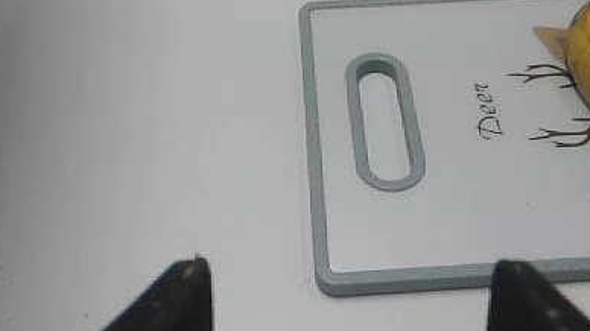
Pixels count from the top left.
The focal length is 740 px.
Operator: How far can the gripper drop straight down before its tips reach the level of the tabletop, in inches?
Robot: 9.5
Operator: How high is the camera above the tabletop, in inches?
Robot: 13.9
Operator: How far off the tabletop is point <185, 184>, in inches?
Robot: 0.0
